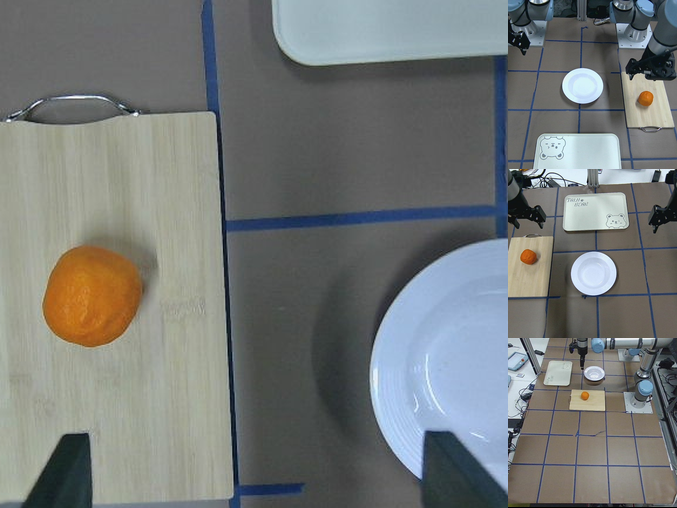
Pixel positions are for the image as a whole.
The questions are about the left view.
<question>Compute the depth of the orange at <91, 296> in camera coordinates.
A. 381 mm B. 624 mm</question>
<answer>A.</answer>
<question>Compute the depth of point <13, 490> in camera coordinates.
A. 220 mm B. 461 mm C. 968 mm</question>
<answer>B.</answer>
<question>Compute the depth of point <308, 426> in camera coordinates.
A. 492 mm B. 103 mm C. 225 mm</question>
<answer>A.</answer>
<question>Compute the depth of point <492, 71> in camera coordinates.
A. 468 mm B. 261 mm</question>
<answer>A.</answer>
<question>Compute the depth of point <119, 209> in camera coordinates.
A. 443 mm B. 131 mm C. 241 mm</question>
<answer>A.</answer>
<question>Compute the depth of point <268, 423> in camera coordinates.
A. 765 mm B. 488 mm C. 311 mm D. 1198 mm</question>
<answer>B.</answer>
